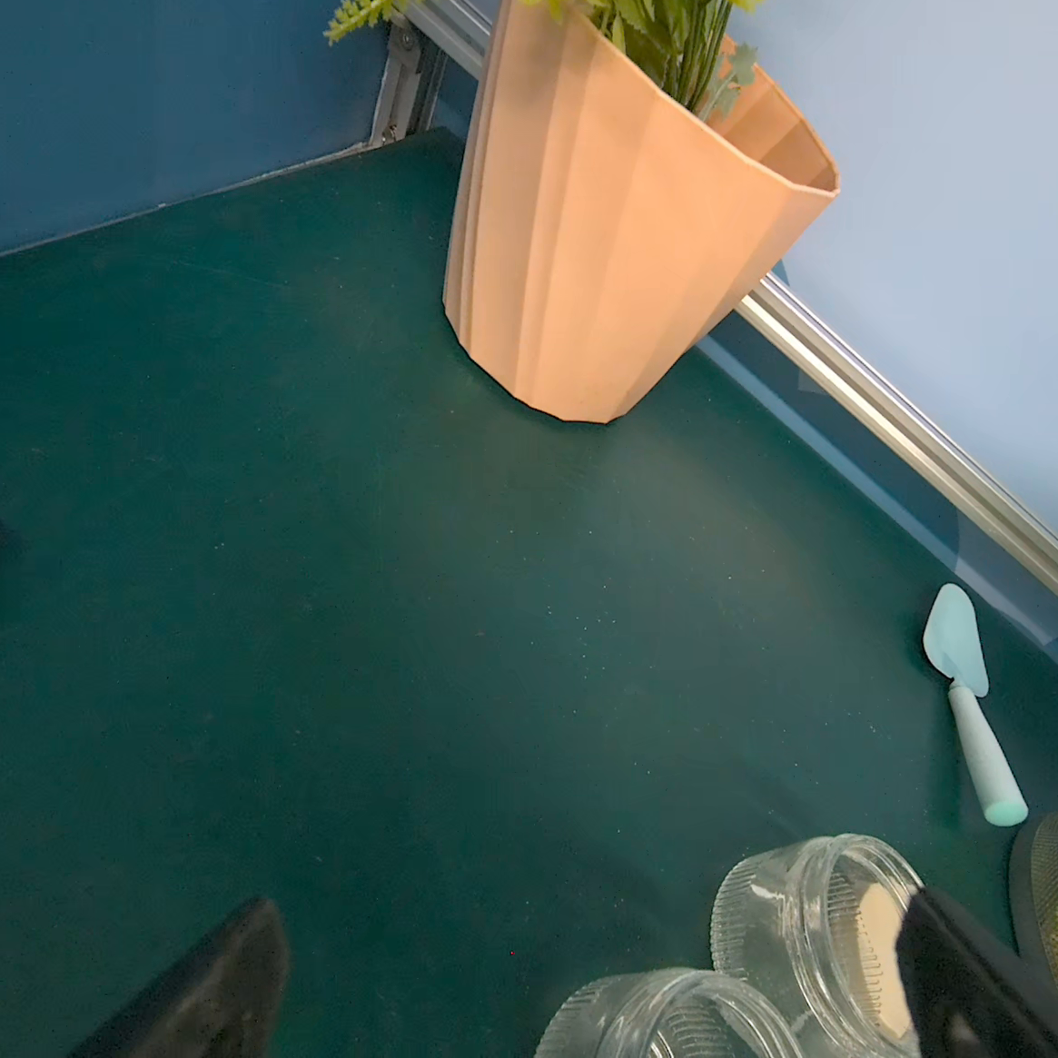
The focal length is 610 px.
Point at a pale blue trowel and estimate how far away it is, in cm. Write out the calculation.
Location: (950, 636)
Edge pixels: (939, 592), (1002, 825)
Size in pixels = √((1002 - 939)² + (825 - 592)²) = 241 px
True size ≈ 17.8 cm
Depth = focal length × true size / size in pixels = 610 × 17.8 / 241 = 45.1 cm
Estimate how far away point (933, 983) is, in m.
0.08
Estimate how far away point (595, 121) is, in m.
0.24
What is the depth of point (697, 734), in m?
0.32
